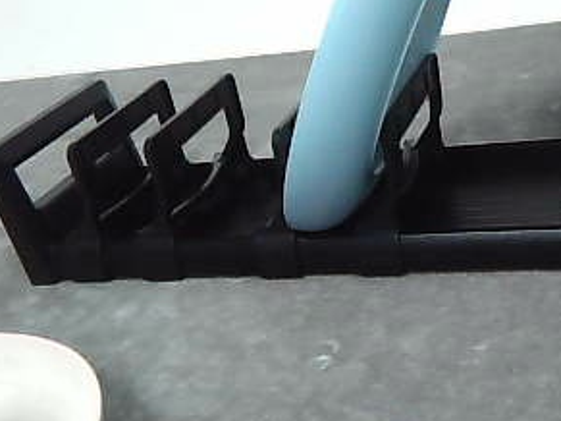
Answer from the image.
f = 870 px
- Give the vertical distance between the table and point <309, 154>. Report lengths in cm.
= 8.0
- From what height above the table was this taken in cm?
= 21.9
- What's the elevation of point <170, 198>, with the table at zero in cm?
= 3.9
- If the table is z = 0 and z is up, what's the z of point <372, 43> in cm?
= 12.2
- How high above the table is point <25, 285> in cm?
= 0.0
